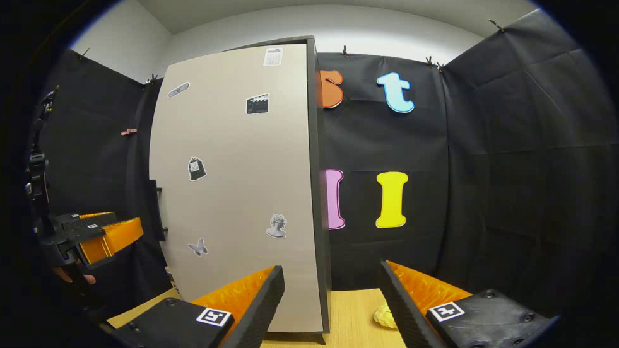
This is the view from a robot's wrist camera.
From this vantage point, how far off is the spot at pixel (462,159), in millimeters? Approximately 672 mm
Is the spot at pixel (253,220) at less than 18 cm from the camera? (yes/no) No
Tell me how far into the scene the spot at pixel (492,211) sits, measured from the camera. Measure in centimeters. Approximately 47.4 cm
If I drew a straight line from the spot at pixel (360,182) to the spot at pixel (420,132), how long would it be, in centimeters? Approximately 37.9 cm
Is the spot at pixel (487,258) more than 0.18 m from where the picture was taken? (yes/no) Yes
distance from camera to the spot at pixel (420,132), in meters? Approximately 0.785 m
